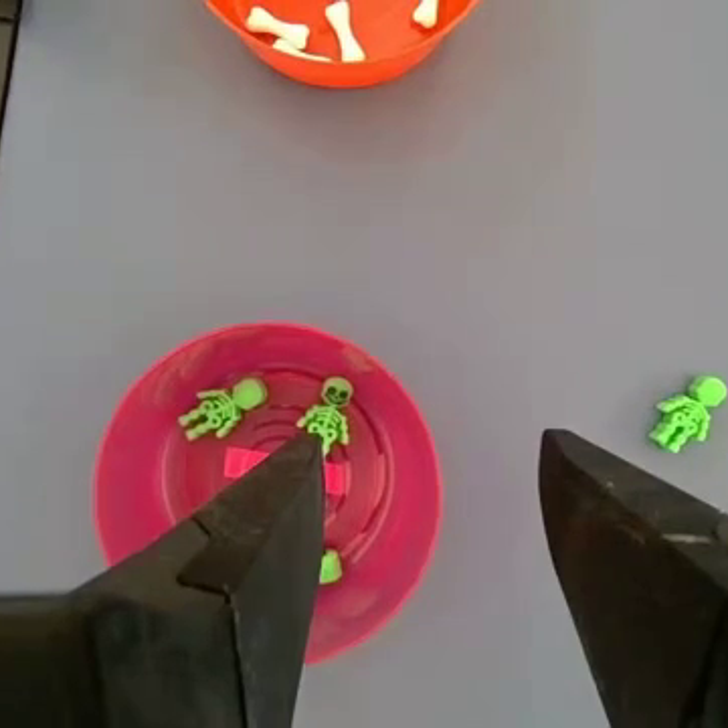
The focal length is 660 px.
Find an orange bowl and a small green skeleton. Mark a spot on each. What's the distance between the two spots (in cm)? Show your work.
Orange bowl: at (385, 29), depth: about 26.3 cm
Small green skeleton: at (686, 411), depth: about 26.1 cm
Offset across the image: about 19.5 cm
Depth offset = 26.3 - 26.1 = 0.2 cm
Straight-line distance = sqrt(offset across the image^2 + depth offset^2) = sqrt(19.5^2 + 0.2^2) = 19.5 cm
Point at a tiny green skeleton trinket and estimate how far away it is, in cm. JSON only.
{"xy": [332, 417], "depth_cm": 25.2}
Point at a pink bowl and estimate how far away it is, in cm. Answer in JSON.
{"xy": [160, 474], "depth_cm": 25.7}
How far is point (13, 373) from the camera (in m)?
0.262
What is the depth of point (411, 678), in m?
0.266
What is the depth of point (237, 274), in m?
0.265
